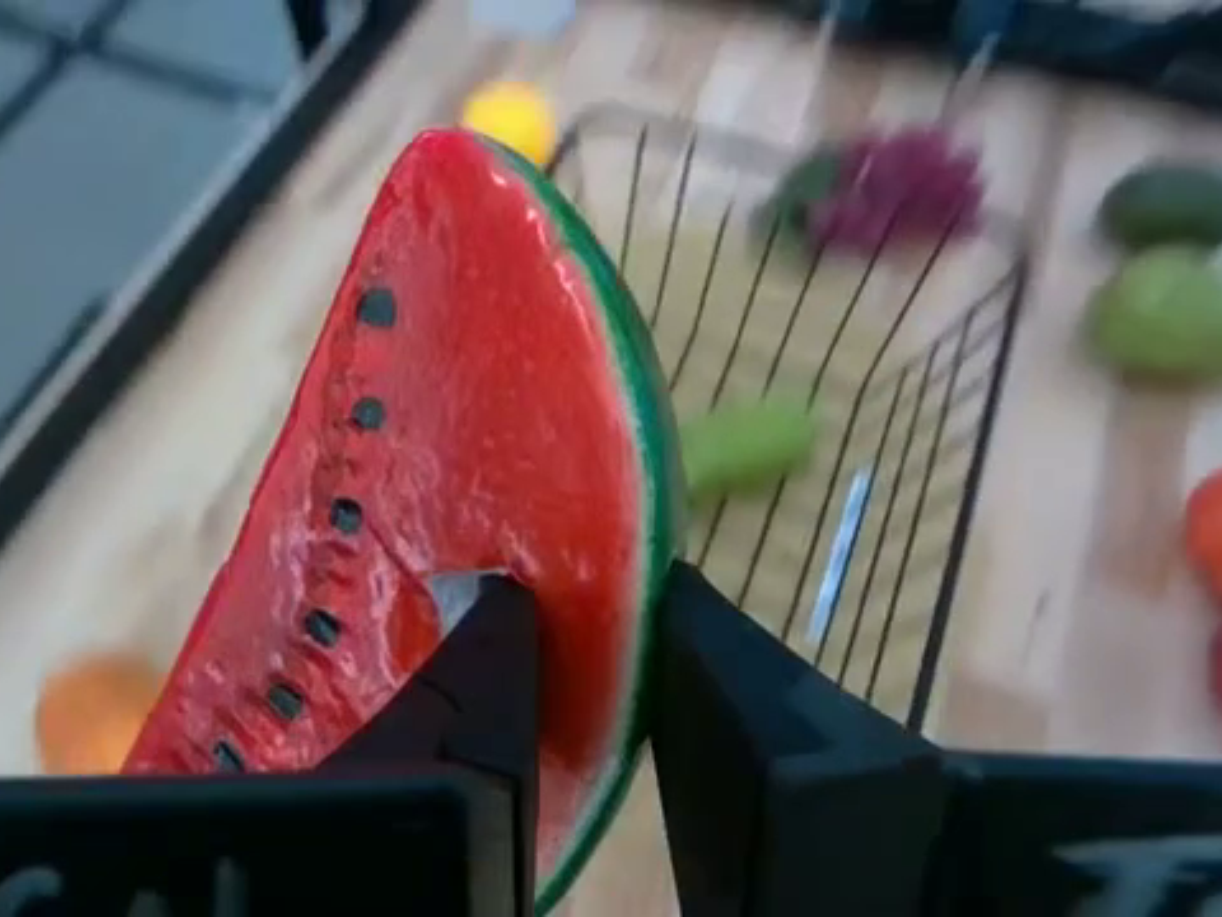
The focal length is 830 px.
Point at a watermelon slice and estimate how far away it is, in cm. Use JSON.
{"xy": [474, 457], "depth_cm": 10.3}
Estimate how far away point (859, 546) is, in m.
0.436
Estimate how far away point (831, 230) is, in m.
0.503
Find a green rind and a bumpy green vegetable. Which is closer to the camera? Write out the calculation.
Green rind: pixel (642, 383), depth ≈ 9.5 cm
Bumpy green vegetable: pixel (1182, 327), depth ≈ 43.4 cm
Comparison: 9.5 < 43.4
Answer: green rind
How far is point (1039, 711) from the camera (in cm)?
39.4
